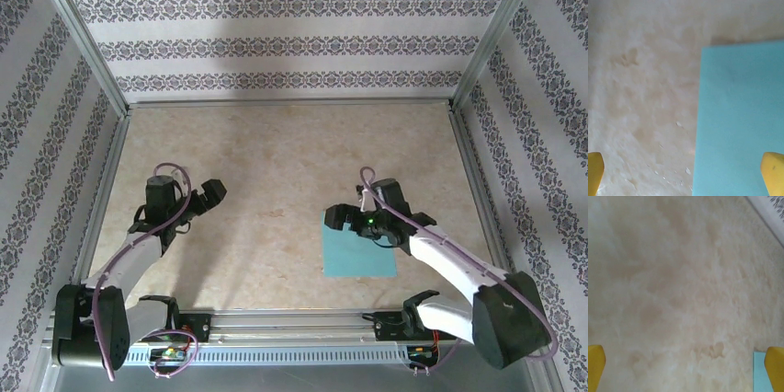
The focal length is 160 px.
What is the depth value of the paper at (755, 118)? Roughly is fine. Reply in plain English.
14 centimetres.
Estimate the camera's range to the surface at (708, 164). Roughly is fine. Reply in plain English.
The surface at (708, 164) sits about 17 centimetres away.
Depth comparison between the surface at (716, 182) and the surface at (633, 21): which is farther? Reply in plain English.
My answer is the surface at (633, 21).
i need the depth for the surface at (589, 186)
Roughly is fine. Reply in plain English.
Close to 8 centimetres.
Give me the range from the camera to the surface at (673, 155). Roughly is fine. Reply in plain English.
Around 19 centimetres.
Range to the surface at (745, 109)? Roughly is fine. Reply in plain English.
The depth is 14 centimetres.
